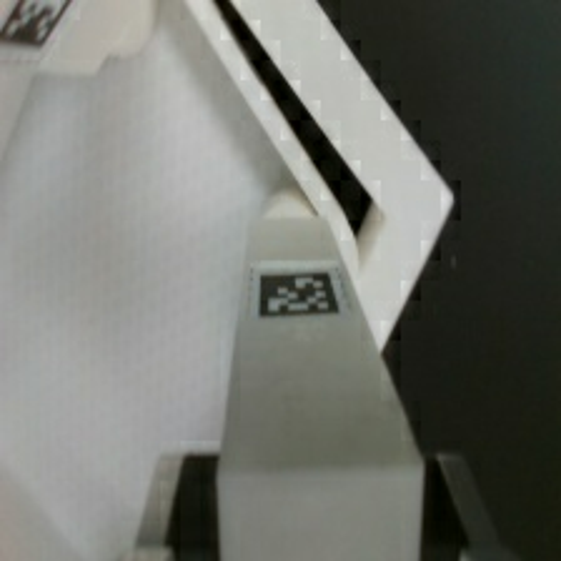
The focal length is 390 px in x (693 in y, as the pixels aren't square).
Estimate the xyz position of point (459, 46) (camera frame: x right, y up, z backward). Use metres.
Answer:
(0.080, 0.059, -0.182)

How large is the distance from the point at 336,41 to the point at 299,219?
0.138 feet

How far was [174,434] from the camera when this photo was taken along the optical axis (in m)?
0.210

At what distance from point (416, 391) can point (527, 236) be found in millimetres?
67

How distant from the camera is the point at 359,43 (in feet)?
0.599

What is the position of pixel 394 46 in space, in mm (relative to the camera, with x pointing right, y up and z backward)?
(51, 59, -182)

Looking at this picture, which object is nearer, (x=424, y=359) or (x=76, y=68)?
(x=76, y=68)

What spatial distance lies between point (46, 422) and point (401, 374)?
0.614ft

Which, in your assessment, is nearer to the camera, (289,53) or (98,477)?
(289,53)

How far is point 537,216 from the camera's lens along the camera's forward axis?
19.1 cm

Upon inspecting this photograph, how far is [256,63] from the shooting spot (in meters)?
0.182

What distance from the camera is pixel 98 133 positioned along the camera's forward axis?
19.0cm

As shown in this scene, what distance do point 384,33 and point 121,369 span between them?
160mm

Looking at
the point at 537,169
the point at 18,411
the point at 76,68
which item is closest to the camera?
the point at 76,68

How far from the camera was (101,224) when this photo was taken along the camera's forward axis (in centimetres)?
19.6

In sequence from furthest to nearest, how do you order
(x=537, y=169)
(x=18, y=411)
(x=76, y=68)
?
(x=18, y=411) → (x=537, y=169) → (x=76, y=68)

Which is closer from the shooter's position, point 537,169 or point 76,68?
point 76,68

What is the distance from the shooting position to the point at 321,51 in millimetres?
157

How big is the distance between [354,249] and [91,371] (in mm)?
140

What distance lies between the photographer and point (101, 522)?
217 mm

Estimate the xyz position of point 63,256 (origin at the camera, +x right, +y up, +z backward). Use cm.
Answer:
(-11.0, 0.5, -19.9)

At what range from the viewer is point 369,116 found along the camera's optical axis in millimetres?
159

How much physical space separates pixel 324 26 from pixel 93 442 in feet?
0.547
